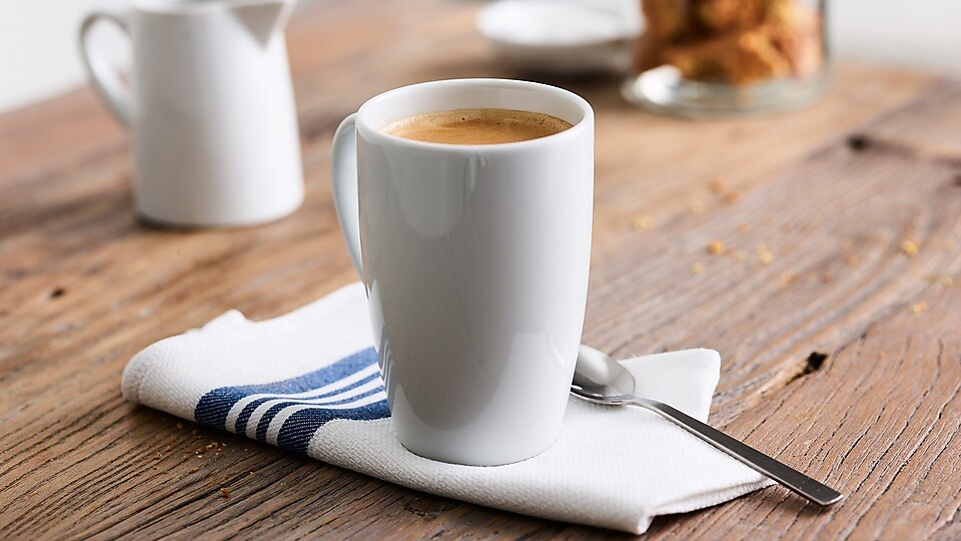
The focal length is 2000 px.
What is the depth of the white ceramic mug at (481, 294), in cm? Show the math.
Edge pixels: (464, 78), (464, 465)
Physical size ≈ 12.7 cm
Size in the image = 465 − 78 = 387 px
Distance = focal length × physical size ÷ size in the image = 2000 × 12.7 ÷ 387 = 65.6 cm
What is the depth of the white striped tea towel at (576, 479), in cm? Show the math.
Edge pixels: (125, 365), (773, 483)
Physical size ≈ 22.9 cm
Size in the image = √((773 − 125)² + (483 − 365)²) = 659 px
Distance = focal length × physical size ÷ size in the image = 2000 × 22.9 ÷ 659 = 69.5 cm
